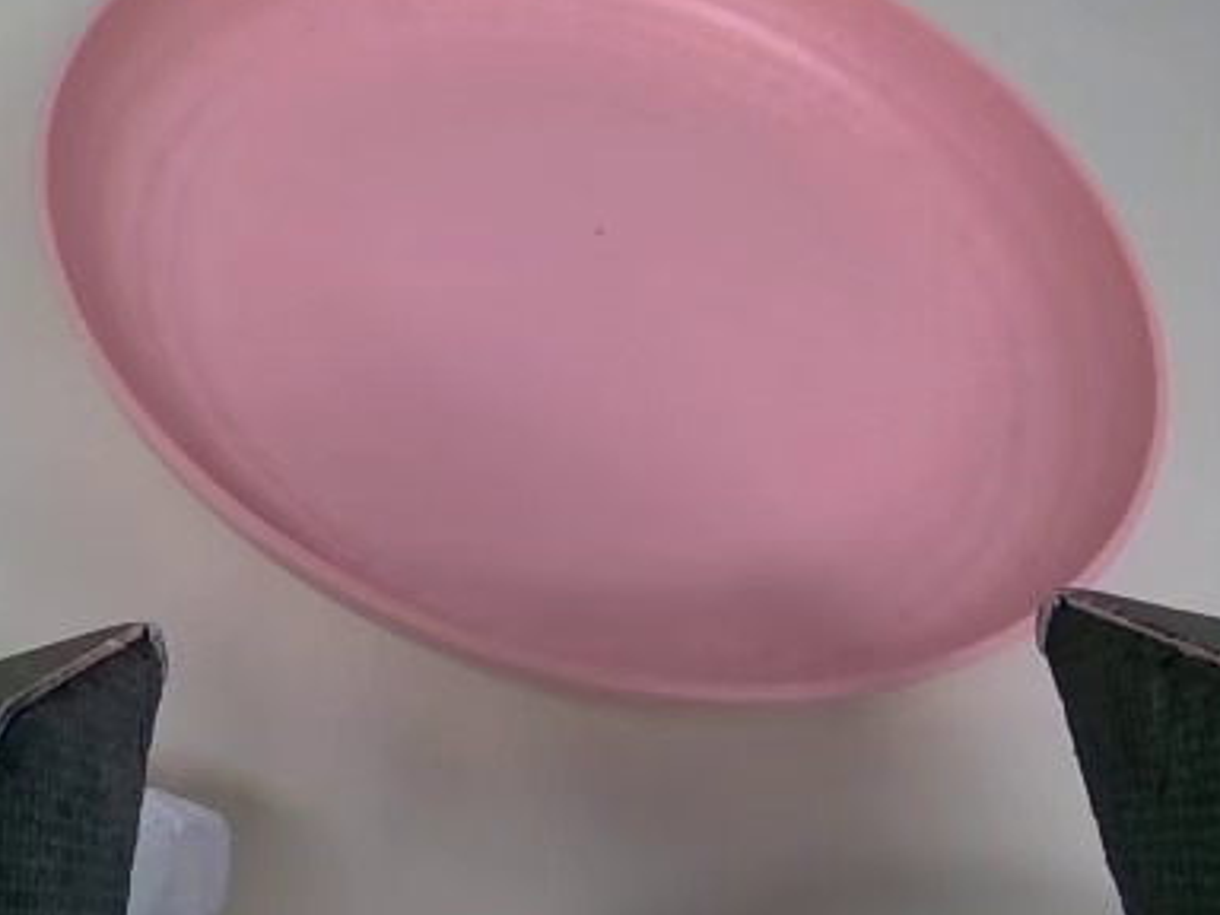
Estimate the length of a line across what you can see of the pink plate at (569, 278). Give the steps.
True size ≈ 19.2 cm
Edges: (59, 87), (1145, 495)
Apparent size = sqrt((1145 - 59)^2 + (495 - 87)^2) = 1160 px
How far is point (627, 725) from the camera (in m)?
0.186
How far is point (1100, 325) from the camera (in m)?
0.238
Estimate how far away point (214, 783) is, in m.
0.167
